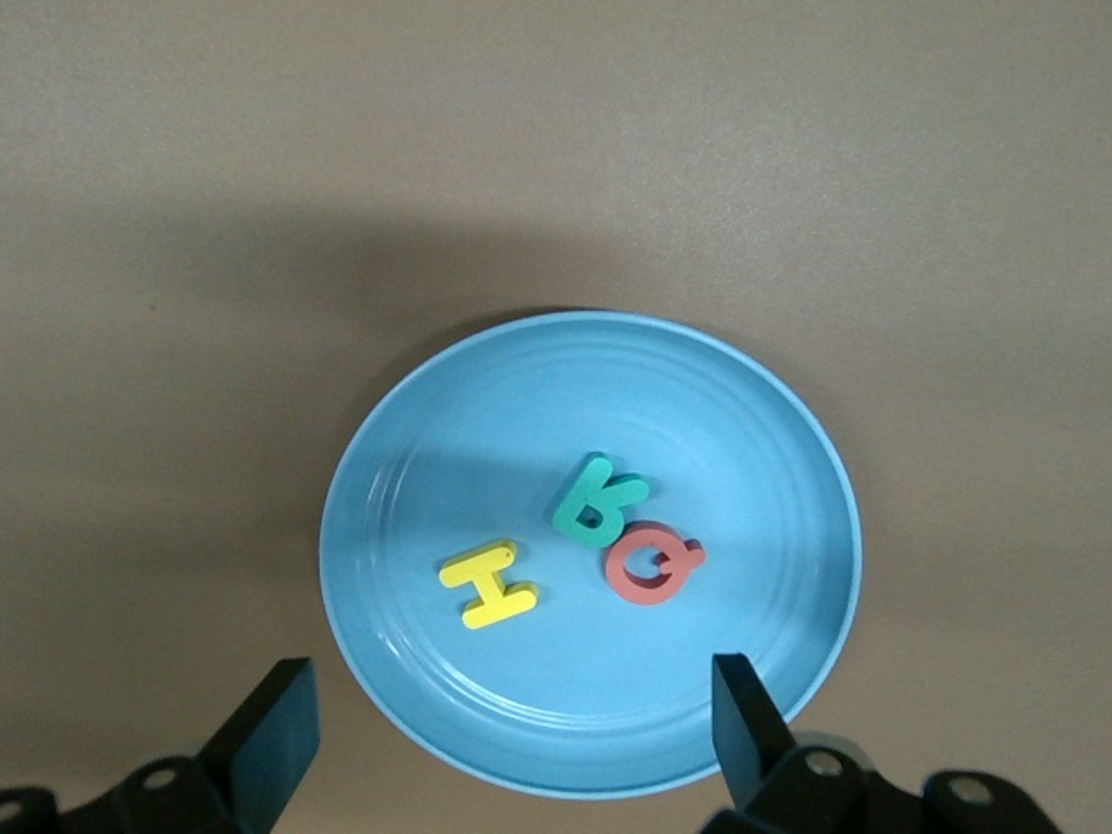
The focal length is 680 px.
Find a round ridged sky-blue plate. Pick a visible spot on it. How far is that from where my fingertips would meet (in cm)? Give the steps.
Where the fingertips would meet: pixel (515, 664), depth ≈ 16.4 cm
Round ridged sky-blue plate: pixel (400, 520), depth ≈ 25.9 cm
Ahead = object depth - fingertip depth = 25.9 - 16.4 = 9.5 cm
Right of the fingertips ≈ -5.0 cm
Down from the fingertips ≈ -2.1 cm
Straight-line distance = √(ahead² + right² + down²) = √(9.5² + (-5.0)² + (-2.1)²) = 10.9 cm
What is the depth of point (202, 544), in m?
0.272
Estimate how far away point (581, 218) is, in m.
0.234
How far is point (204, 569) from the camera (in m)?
0.275
